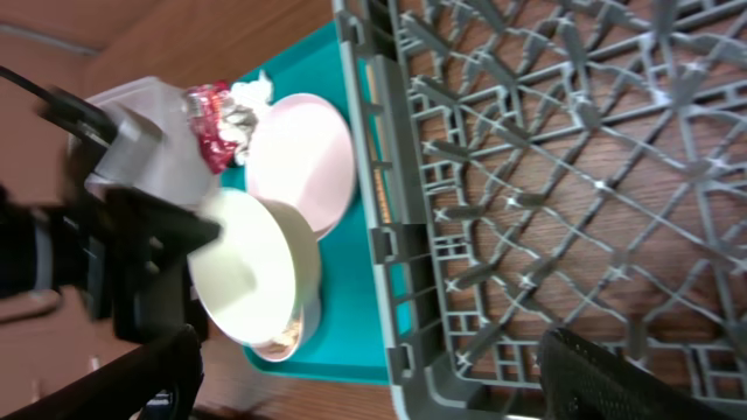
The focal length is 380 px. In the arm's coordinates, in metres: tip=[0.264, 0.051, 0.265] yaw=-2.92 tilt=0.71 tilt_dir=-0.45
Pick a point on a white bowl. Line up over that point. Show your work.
White bowl: pixel (255, 268)
Going straight down, the gripper lands at: (549, 247)
Gap right in the picture ≈ -0.211 m
Gap up in the picture ≈ -0.021 m
Picture right, in the arm's axes = (cos(yaw), sin(yaw)) = (cos(-2.92), sin(-2.92)) = (-0.976, -0.220)
Picture up, in the arm's axes = (-sin(yaw), cos(yaw)) = (0.220, -0.976)
Move = gap right × picture right + gap up × picture up = -0.211 × (-0.976, -0.220) + (-0.021) × (0.220, -0.976) = (0.201, 0.067) m
Goal = tip + move = (0.264, 0.051) + (0.201, 0.067) = (0.465, 0.118) m
Distance to move = √(0.201² + 0.067²) = 0.212 m
Lined up to begin with (within 0.02 m)? 0.212 ≥ 0.02, so no
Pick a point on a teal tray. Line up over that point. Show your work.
Teal tray: pixel (341, 356)
Going straight down, the gripper lands at: (549, 247)
Gap right in the picture ≈ -0.227 m
Gap up in the picture ≈ -0.147 m
Picture right, in the arm's axes = (cos(yaw), sin(yaw)) = (cos(-2.92), sin(-2.92)) = (-0.976, -0.220)
Picture up, in the arm's axes = (-sin(yaw), cos(yaw)) = (0.220, -0.976)
Move = gap right × picture right + gap up × picture up = -0.227 × (-0.976, -0.220) + (-0.147) × (0.220, -0.976) = (0.189, 0.193) m
Goal = tip + move = (0.264, 0.051) + (0.189, 0.193) = (0.453, 0.244) m
Distance to move = √(0.189² + 0.193²) = 0.270 m
Lined up to begin with (within 0.02 m)? 0.270 ≥ 0.02, so no
